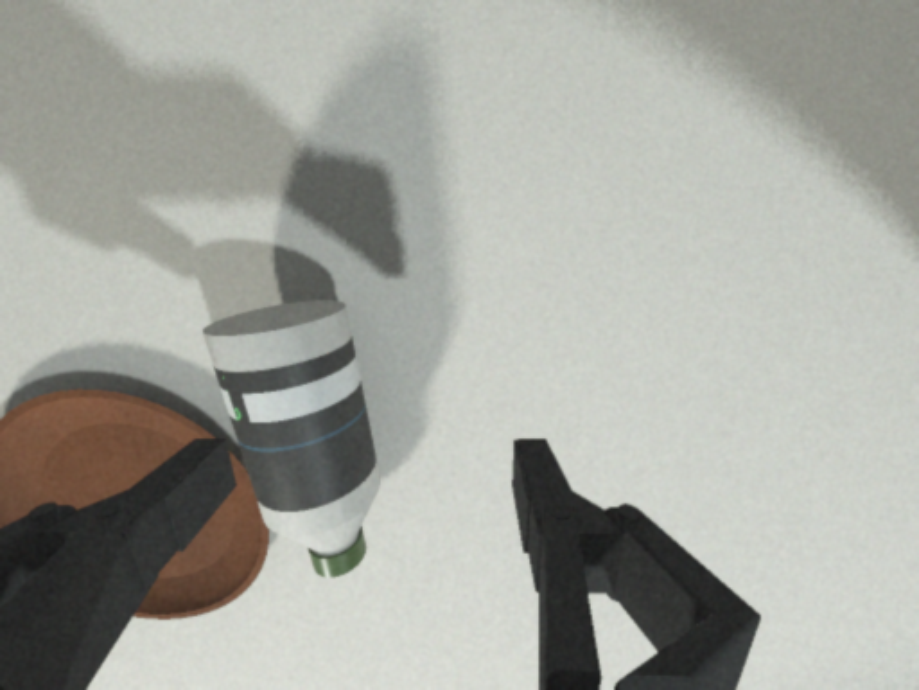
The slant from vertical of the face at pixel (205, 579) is 71°.
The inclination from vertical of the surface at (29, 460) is 70°.
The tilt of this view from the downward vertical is 19°.
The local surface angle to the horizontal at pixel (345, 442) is 56°.
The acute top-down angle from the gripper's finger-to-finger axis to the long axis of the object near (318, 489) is 84°.
